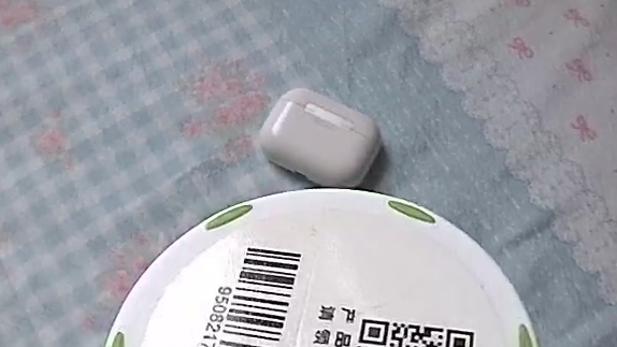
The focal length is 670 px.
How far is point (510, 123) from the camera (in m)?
0.36
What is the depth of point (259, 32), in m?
0.36
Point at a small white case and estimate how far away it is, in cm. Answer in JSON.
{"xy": [312, 134], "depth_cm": 33.1}
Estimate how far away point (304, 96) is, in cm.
33.7
